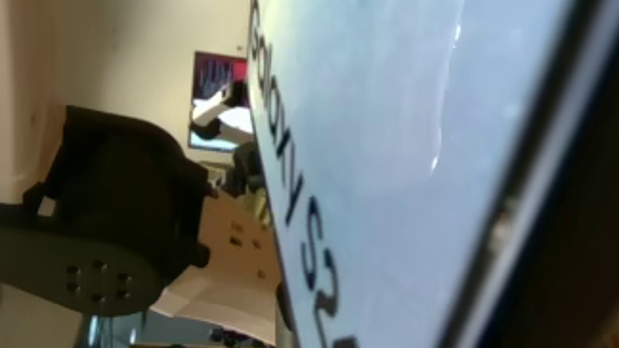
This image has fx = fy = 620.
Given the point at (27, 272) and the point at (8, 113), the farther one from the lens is the point at (27, 272).
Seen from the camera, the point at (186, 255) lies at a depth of 32.7 cm.
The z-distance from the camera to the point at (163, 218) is 31.9 cm.
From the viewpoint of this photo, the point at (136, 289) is 31.7 cm away.
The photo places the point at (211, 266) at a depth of 33.6 cm.
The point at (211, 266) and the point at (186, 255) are 1.7 cm apart.
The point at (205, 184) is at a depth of 35.1 cm.
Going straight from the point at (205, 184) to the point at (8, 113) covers 11.9 cm.
